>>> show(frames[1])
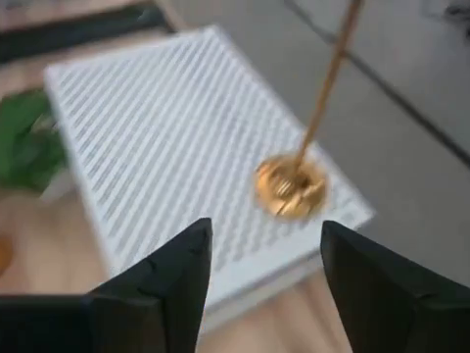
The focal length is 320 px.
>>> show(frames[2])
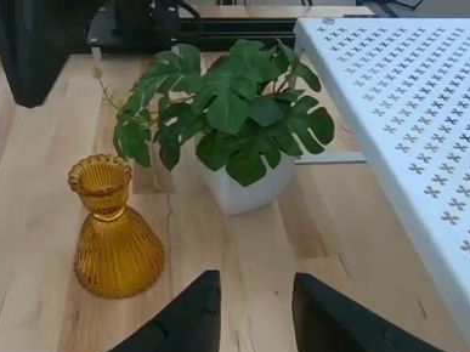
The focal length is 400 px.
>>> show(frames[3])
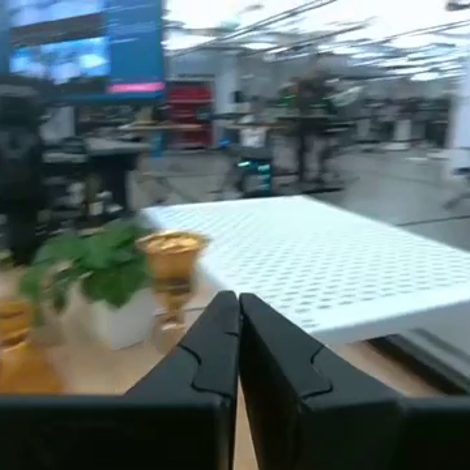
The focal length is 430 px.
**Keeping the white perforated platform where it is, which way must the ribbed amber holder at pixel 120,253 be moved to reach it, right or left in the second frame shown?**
right

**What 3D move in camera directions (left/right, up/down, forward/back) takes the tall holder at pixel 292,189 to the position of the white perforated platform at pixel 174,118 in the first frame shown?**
111 mm to the left, then 71 mm up, then 54 mm forward

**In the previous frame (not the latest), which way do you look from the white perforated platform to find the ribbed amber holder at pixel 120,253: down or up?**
down

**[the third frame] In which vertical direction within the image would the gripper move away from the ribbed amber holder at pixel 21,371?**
up

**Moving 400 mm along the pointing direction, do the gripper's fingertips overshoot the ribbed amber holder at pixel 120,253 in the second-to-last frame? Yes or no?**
yes

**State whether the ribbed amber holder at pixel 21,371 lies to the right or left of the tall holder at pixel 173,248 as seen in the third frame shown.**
left

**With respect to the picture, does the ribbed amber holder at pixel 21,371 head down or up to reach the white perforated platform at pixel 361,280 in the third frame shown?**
up

